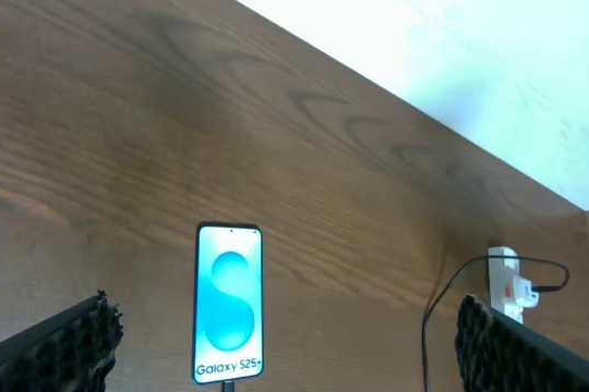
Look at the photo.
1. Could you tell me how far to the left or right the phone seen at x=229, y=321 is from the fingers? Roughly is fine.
6 centimetres to the left
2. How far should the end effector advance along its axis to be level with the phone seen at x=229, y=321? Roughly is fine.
roughly 20 centimetres
